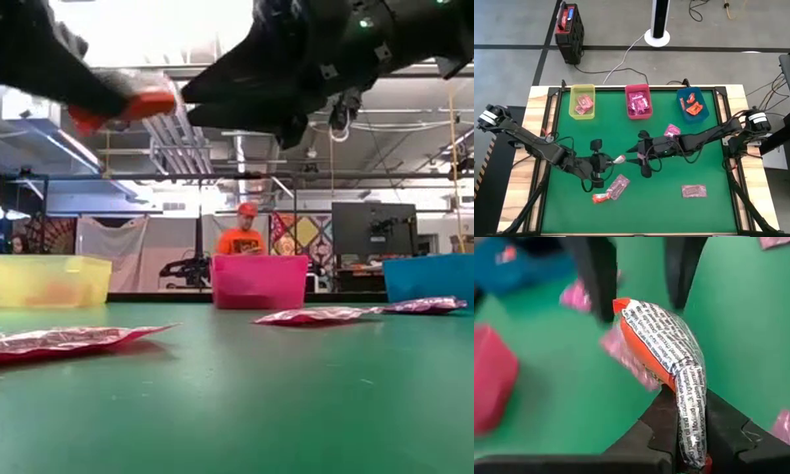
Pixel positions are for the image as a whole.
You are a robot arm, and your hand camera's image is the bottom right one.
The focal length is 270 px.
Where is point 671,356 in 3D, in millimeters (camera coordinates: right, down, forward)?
(14, 0, 94)

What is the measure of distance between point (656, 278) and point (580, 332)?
0.134 metres

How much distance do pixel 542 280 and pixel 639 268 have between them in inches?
7.33

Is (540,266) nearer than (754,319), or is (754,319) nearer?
(754,319)

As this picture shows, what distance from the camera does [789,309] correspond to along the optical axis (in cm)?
28.4

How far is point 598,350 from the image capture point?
0.356 metres

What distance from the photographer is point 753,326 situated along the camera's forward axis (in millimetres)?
288

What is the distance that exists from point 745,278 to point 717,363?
133 millimetres

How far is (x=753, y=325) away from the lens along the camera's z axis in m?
0.289

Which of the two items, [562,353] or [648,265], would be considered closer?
[562,353]

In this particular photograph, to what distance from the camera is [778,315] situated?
0.285m

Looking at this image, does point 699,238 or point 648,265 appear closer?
point 699,238

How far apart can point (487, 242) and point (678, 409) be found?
1.977 ft

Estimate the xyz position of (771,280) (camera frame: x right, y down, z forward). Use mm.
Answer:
(172, -92, 316)

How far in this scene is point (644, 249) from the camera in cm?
45.4

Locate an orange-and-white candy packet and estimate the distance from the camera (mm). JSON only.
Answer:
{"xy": [663, 341], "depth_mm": 99}

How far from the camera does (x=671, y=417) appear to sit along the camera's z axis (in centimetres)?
7.6

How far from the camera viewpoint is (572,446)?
0.952ft

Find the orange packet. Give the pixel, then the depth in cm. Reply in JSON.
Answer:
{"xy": [691, 435], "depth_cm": 7.7}
